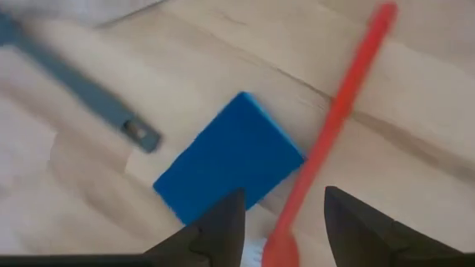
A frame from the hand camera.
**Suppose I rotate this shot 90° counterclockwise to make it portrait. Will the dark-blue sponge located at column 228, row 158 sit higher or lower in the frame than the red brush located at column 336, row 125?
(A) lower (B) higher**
(A) lower

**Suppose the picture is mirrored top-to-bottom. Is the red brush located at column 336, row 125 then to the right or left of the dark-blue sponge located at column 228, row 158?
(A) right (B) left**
(A) right

